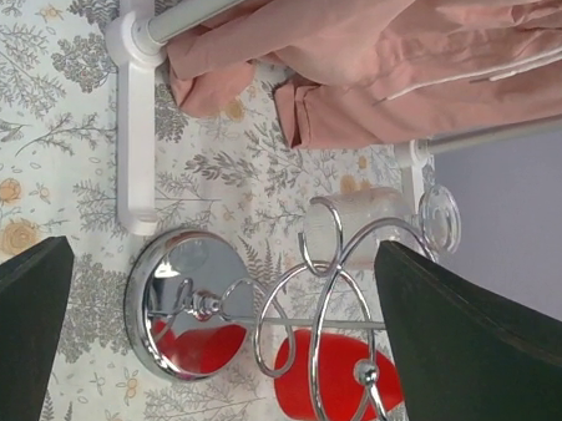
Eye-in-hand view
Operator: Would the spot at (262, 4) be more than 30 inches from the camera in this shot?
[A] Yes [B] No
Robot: B
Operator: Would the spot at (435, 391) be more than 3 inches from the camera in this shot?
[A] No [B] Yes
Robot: B
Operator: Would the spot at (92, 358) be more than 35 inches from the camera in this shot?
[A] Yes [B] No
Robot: B
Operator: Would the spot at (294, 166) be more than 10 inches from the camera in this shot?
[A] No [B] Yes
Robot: B
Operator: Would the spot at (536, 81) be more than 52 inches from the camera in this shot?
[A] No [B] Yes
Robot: A
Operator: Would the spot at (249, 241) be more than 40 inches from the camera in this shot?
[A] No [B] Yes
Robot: A
